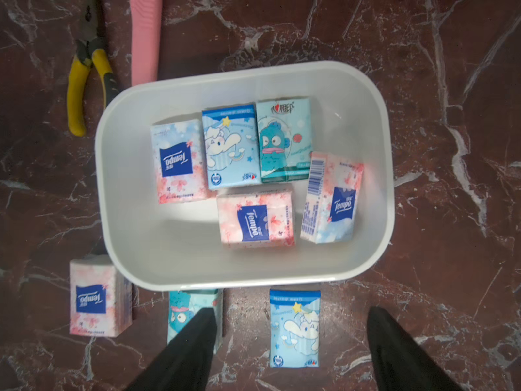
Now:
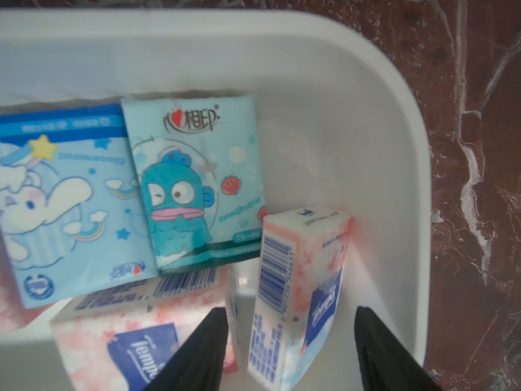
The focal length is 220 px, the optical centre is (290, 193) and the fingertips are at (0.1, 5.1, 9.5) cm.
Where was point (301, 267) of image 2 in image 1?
[328, 169]
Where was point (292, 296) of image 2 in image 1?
[323, 185]
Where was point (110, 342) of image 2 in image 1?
[238, 210]
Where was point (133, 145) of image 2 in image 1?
[258, 119]
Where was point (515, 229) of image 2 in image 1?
[508, 192]
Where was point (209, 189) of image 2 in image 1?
[287, 139]
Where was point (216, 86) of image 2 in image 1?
[293, 95]
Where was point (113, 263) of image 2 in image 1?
[244, 171]
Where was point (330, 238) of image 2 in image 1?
[345, 163]
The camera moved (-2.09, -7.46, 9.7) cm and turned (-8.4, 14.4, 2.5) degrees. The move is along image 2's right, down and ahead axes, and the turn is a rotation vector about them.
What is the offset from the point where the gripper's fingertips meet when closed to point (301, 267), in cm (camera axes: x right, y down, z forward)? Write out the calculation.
In image 1: (328, 169)
Lens distortion: small
Without the rotation = (328, 169) rotated by (8.4, -14.4, -2.5) degrees = (271, 135)
Shift in y = 135 - 267 = -132 px
Pixels from centre = 135 - 193 = -58 px
Depth = (focal length × move down - pixels from centre × move ahead) / shift = (220 × (-7.46) - (-58) × 9.7) / (-132) = (-1641.2 - (-562.6)) / (-132) = -1078.6 / (-132) = 8.2 cm
Right of the camera ≈ 0.4 cm
Down from the camera ≈ 2.6 cm
From the fingertips = (right, down, depth) - fingertips = (0.4, 2.6, 8.2) - (0.1, 5.1, 9.5) = (0.3, -2.5, -1.3) cm
Between the fingers? no
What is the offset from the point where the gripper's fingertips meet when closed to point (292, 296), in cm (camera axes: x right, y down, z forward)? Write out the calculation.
In image 1: (323, 185)
Lens distortion: small
Without the rotation = (323, 185) rotated by (8.4, -14.4, -2.5) degrees = (266, 152)
Shift in y = 152 - 296 = -144 px
Pixels from centre = 152 - 193 = -41 px
Depth = (focal length × move down - pixels from centre × move ahead) / shift = (220 × (-7.46) - (-41) × 9.7) / (-144) = (-1641.2 - (-397.7)) / (-144) = -1243.5 / (-144) = 8.6 cm
Right of the camera ≈ 0.1 cm
Down from the camera ≈ 3.8 cm
From the fingertips = (right, down, depth) - fingertips = (0.1, 3.8, 8.6) - (0.1, 5.1, 9.5) = (0.0, -1.3, -0.9) cm
Between the fingers? maybe
